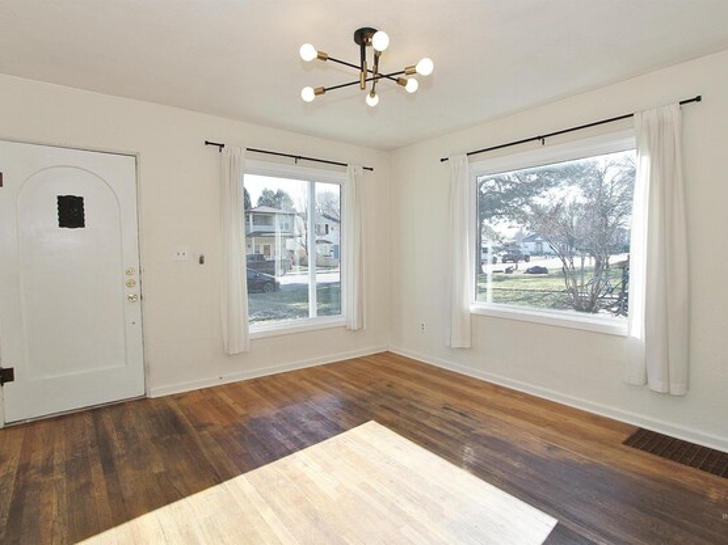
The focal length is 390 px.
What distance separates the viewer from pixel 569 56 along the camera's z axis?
8.77ft

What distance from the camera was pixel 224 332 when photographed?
12.8ft

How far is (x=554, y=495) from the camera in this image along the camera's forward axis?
7.06 ft

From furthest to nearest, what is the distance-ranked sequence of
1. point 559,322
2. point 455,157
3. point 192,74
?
point 455,157 > point 559,322 > point 192,74

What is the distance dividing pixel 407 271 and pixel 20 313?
3793mm

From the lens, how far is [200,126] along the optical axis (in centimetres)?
376

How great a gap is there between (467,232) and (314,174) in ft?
6.09

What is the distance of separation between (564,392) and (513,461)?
4.33ft

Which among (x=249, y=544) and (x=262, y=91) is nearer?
(x=249, y=544)

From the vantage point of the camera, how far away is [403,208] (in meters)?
5.07

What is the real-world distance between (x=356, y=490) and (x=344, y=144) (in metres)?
3.78

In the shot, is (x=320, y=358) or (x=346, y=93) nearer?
(x=346, y=93)

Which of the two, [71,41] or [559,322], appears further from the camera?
[559,322]

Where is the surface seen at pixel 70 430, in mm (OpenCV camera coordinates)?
(-2204, 1185, 2973)

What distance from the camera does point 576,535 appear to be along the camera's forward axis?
1856 mm

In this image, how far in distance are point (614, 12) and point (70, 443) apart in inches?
172

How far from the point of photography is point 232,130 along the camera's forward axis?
3.95m

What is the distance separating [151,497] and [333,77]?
298 centimetres

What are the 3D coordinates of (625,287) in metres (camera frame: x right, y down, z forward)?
(2.11, 0.12, 3.18)

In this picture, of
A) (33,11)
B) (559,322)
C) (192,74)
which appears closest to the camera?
(33,11)

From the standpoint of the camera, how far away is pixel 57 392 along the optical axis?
3221 mm

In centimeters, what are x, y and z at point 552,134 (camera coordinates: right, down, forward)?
(168, -123, 349)

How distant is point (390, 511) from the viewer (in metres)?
2.04
